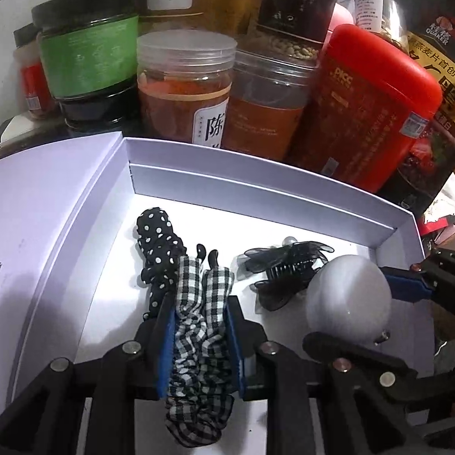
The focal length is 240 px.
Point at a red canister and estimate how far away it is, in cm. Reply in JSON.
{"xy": [365, 104], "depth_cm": 11.2}
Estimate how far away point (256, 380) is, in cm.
6.4
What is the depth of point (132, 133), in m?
0.152
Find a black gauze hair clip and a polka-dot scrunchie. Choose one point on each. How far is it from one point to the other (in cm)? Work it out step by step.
Black gauze hair clip: at (283, 267), depth ≈ 14.1 cm
Polka-dot scrunchie: at (156, 241), depth ≈ 14.1 cm
Offset across the image ≈ 7.9 cm
Depth offset = 14.1 − 14.1 = 0.0 cm
Straight-line distance = √(offset across the image² + depth offset²) = √(7.9² + 0.0²) = 7.9 cm
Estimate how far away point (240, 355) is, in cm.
7.4
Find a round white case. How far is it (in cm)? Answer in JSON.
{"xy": [349, 295], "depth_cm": 9.5}
